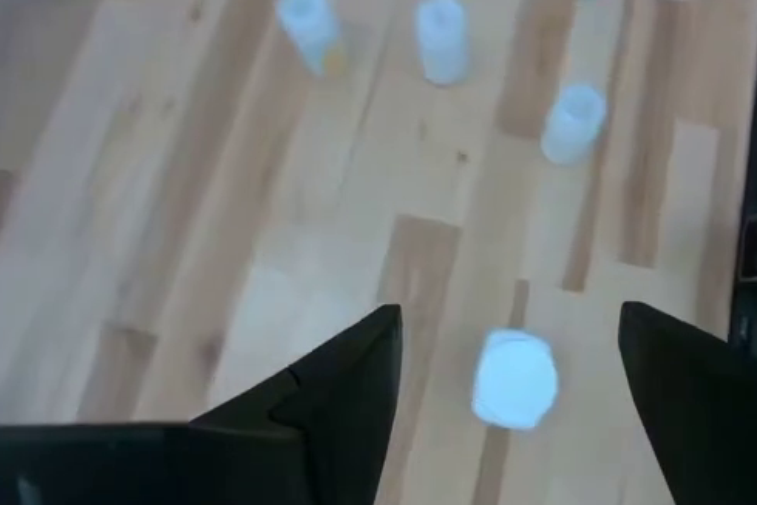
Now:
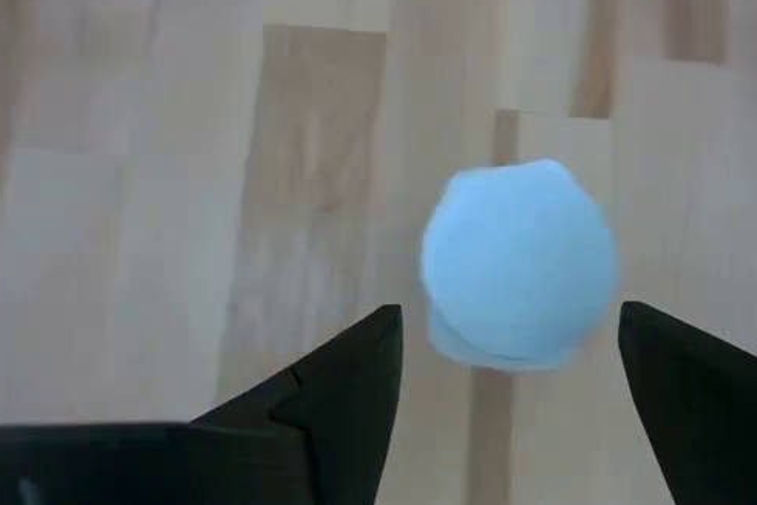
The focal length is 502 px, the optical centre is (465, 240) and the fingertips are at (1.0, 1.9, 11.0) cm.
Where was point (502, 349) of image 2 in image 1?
[506, 418]
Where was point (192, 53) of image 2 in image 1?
[355, 224]
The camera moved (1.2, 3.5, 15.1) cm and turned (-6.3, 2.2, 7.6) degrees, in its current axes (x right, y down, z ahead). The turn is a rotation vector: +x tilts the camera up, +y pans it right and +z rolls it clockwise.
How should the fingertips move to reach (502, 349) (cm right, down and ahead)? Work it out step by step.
Match in image 1: (506, 418)
Lens distortion: small
Corrected for the turn = (506, 418) rotated by (6.3, -2.2, -7.6) degrees = (504, 352)
Disparity in y = 352 - 349 = 3 px, too small to triangulate
Depth by eye ≈ 10.3 cm
Right of the camera = (x - centre x) · depth / focal length = (502 - 465) · 10.3 / 502 = 0.8 cm
Down from the camera = (y - centre y) · depth / focal length = (349 - 240) · 10.3 / 502 = 2.2 cm
Offset = (right, down, depth) - fingertips = (0.8, 2.2, 10.3) - (1.0, 1.9, 11.0) = (-0.2, 0.3, -0.7) cm
Would closing now pinch that exact spot? yes
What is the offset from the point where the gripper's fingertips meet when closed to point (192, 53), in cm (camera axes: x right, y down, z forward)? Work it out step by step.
Match in image 1: (355, 224)
Lens distortion: small
Corrected for the turn = (355, 224) rotated by (6.3, -2.2, -7.6) degrees = (329, 184)
Disparity in x = 329 - 192 = 137 px
Pixels from centre = 329 - 465 = -136 px
Depth = (focal length · move right - pixels from centre · move ahead) / disparity = (502 · 1.2 - (-136) · 15.1) / 137 = (602.4 - (-2053.6)) / 137 = 2656 / 137 = 19.4 cm
Right of the camera ≈ -10.7 cm
Down from the camera ≈ -7.3 cm
Offset = (right, down, depth) - fingertips = (-10.7, -7.3, 19.4) - (1.0, 1.9, 11.0) = (-11.7, -9.2, 8.4) cm
Would closing now pinch that exact spot? no
